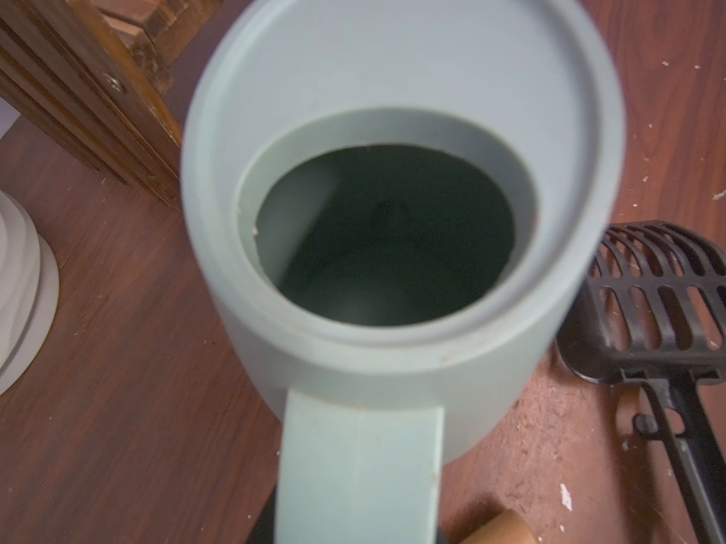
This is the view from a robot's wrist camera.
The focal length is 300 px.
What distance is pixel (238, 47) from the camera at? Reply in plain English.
About 6.6 centimetres.

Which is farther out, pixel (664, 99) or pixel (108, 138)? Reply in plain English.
Probably pixel (664, 99).

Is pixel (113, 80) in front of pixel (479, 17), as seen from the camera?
Nope.

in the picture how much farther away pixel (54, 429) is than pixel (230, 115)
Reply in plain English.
Roughly 14.9 centimetres.

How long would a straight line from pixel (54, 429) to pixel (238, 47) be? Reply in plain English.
It comes to 30.2 centimetres.

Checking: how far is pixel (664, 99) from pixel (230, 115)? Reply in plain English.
About 37.9 centimetres.

